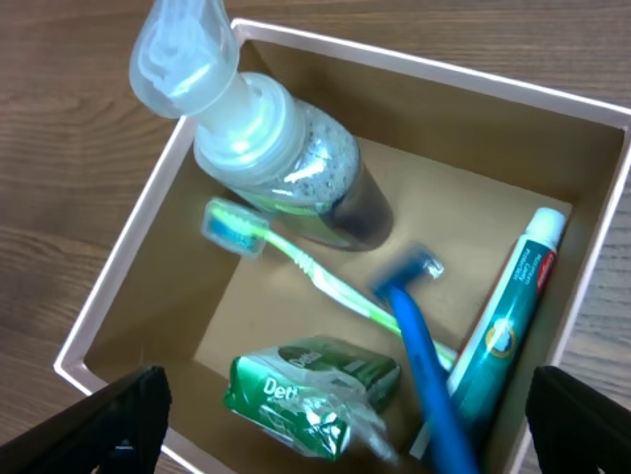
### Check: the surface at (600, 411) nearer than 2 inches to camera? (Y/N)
N.

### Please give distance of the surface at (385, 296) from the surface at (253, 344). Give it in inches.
They're about 3.6 inches apart.

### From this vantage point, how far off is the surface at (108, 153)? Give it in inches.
The camera is 14.2 inches from the surface at (108, 153).

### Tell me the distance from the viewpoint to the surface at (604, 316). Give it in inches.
Roughly 8.6 inches from the viewpoint.

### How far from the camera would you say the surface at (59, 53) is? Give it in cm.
Maybe 41.4 centimetres.

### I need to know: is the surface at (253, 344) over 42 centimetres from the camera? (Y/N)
N.

